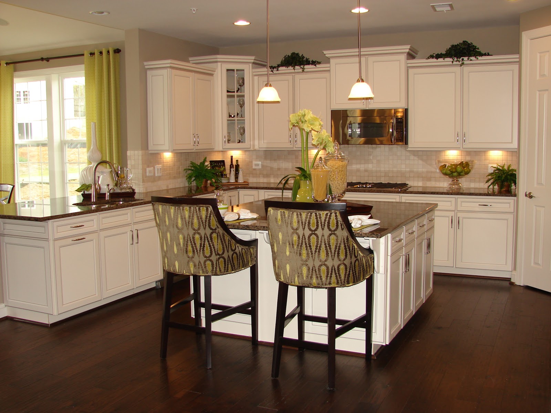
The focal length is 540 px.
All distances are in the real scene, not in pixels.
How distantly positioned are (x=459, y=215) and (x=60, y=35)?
16.8 feet

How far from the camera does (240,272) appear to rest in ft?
12.3

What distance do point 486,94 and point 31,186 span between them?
6.25m

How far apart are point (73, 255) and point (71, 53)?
160 inches

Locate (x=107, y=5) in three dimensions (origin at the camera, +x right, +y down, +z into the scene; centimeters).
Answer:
(-151, -181, 487)

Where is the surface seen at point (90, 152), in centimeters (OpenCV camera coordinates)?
(-181, -53, 531)

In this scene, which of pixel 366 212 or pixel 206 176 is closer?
pixel 366 212

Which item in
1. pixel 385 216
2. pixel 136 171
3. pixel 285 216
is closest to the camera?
pixel 285 216

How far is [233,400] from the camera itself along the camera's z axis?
2938 mm

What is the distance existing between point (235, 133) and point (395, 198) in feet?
6.98

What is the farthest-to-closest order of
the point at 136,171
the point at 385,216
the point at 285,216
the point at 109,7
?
the point at 136,171
the point at 109,7
the point at 385,216
the point at 285,216

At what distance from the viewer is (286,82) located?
6.48m

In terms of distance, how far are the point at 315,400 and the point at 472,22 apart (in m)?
4.46

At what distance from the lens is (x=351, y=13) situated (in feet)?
17.5

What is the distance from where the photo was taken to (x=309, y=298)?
3.59m

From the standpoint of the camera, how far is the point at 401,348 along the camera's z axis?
3664mm

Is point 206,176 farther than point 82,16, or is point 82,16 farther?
point 206,176

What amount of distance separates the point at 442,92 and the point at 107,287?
3955 millimetres

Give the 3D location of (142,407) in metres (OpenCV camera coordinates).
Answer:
(-0.71, 1.07, 2.87)

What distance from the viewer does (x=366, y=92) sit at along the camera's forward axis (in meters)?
3.88

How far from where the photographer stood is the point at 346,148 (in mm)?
6719

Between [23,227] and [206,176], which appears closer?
[23,227]

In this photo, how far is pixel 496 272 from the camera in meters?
5.59
